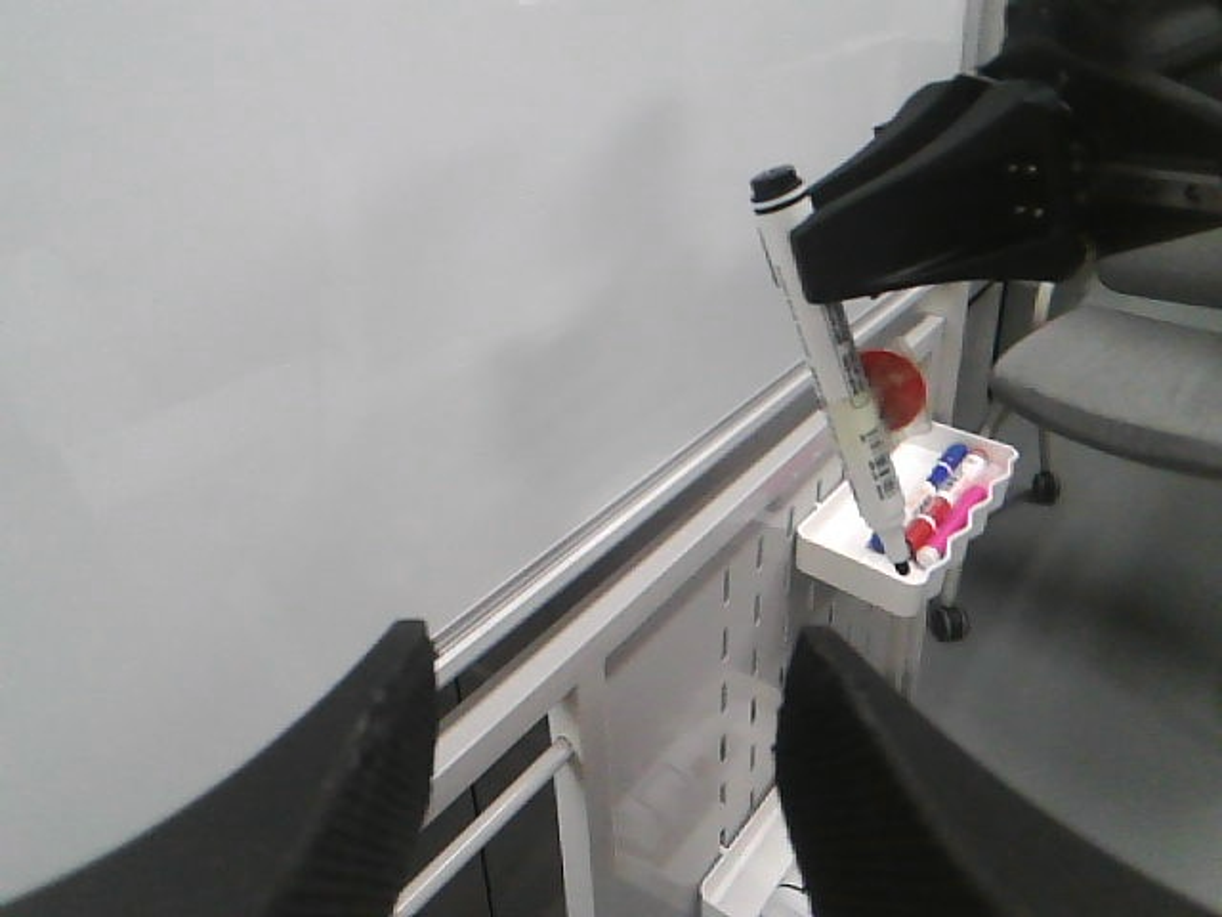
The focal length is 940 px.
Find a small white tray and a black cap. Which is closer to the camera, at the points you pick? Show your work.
Small white tray: at (833, 535), depth ≈ 61.8 cm
Black cap: at (774, 182), depth ≈ 25.0 cm
Comparison: 25.0 < 61.8
Answer: black cap
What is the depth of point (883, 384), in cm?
27.9
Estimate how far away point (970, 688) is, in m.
1.436
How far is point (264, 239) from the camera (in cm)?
24.1
